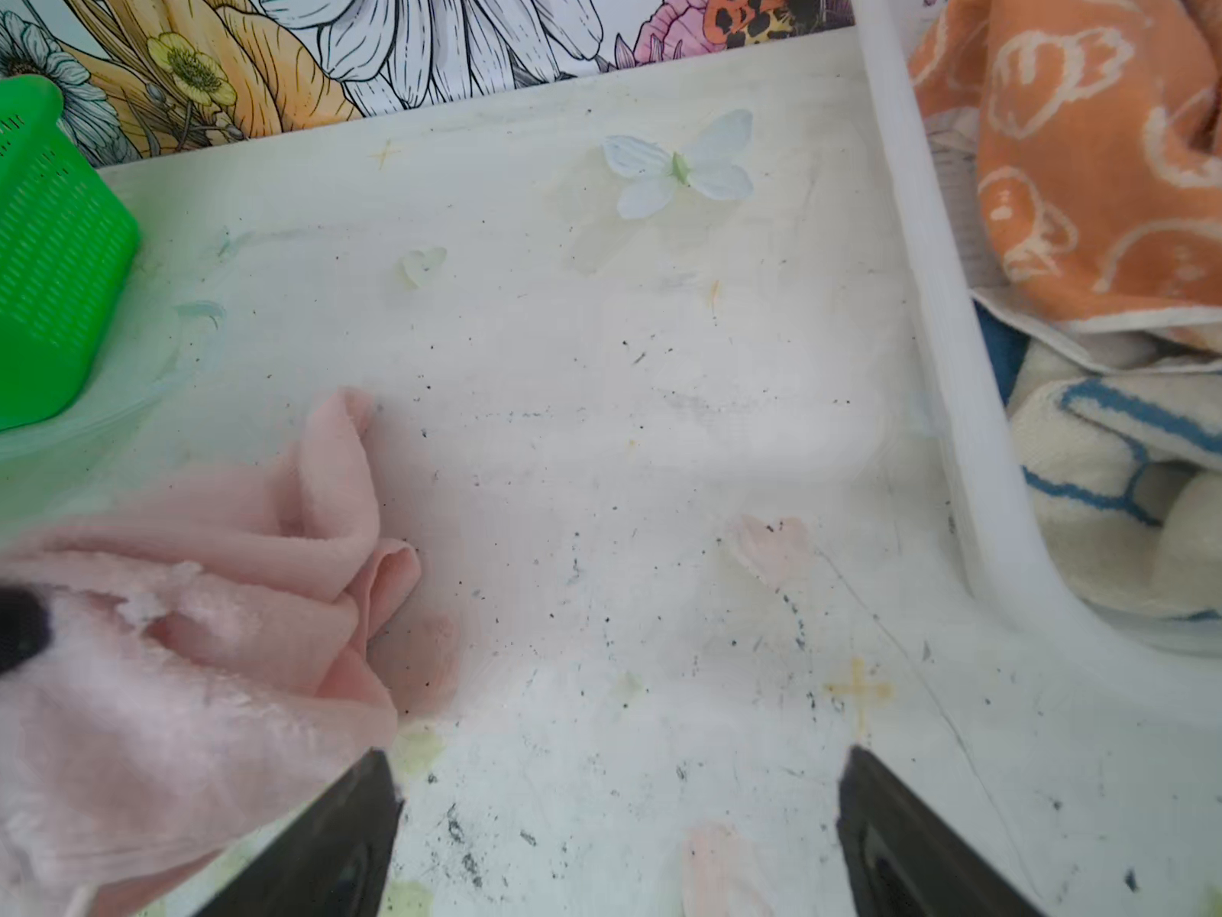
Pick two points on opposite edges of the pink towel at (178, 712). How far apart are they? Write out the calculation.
Real size: about 10.7 cm
Opposite edges: (90, 517), (236, 838)
Apparent size = sqrt((236 - 90)^2 + (838 - 517)^2) = 353 px
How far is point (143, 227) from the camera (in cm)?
45.6
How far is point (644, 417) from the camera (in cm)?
27.9
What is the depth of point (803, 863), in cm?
19.3
